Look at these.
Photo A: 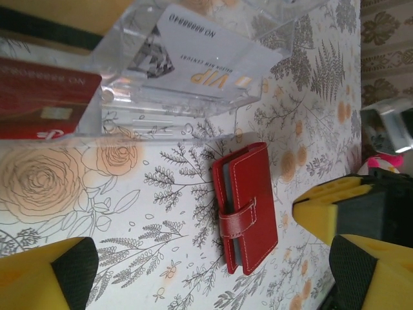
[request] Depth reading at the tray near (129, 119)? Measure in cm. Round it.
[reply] Roughly 16 cm from the viewpoint.
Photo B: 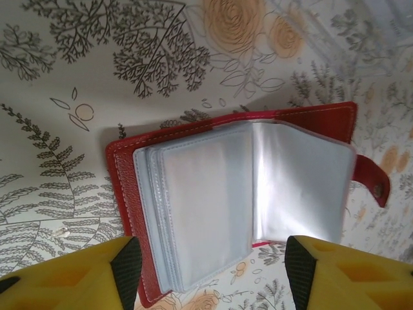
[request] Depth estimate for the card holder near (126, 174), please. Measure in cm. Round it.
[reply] It's 12 cm away.
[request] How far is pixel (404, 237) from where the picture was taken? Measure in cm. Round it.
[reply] Depth: 40 cm.
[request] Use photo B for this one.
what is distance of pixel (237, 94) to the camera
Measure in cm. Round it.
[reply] Looks like 15 cm.
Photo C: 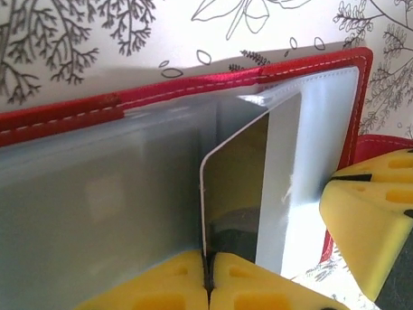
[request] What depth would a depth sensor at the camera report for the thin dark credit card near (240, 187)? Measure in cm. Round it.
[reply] Close to 10 cm.
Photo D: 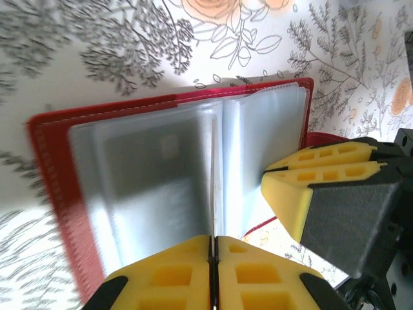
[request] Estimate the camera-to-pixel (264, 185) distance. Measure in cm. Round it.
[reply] Maybe 16 cm.
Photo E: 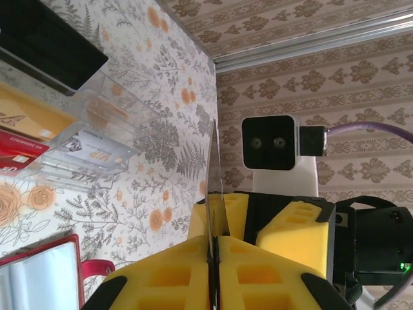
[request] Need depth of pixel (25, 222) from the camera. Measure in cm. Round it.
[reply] 26 cm or so.
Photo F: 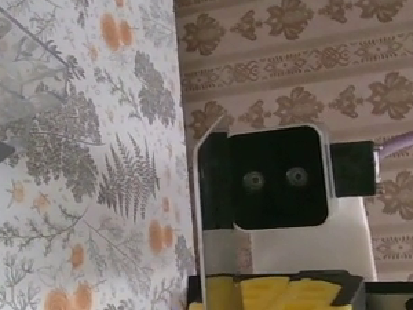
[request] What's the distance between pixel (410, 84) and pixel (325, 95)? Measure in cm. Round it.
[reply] Around 12 cm.
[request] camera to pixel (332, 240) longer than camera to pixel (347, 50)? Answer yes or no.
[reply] No
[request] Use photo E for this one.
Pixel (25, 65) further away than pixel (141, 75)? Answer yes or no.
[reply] No
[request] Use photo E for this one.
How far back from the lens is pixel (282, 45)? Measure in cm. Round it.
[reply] 79 cm from the camera.
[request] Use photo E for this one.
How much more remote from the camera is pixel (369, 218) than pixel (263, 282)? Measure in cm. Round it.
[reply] Around 14 cm deeper.
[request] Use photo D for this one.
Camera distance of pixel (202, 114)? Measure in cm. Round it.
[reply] I'd say 12 cm.
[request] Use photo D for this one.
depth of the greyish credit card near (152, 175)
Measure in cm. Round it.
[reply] Close to 12 cm.
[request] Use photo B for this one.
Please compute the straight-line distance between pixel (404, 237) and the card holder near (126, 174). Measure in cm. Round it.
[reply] Approximately 47 cm.
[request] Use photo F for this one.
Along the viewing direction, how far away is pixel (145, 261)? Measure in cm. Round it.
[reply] I'd estimate 60 cm.
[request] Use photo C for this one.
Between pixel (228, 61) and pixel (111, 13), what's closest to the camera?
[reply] Pixel (111, 13) is closest.
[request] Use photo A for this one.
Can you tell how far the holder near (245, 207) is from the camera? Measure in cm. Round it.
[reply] 21 cm or so.
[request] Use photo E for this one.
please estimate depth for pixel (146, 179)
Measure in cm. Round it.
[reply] About 45 cm.
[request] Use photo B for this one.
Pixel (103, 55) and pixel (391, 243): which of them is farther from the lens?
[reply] Pixel (391, 243), it's more distant.
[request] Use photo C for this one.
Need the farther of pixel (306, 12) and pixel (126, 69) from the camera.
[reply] I'd go with pixel (306, 12).
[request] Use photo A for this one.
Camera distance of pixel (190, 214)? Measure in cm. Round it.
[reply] Approximately 20 cm.
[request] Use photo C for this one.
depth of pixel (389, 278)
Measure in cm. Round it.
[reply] Its depth is about 12 cm.
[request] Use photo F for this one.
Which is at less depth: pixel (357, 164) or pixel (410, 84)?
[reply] Pixel (357, 164), I think.
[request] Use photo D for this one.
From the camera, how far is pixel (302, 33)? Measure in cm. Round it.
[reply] Maybe 15 cm.
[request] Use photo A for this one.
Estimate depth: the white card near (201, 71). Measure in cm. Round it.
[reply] Looks like 13 cm.
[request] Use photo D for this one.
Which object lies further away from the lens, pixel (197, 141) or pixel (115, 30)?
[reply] Pixel (197, 141) is more distant.
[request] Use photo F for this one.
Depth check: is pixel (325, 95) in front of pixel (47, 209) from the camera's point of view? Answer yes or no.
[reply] No
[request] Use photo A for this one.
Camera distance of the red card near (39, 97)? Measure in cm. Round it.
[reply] Approximately 9 cm.
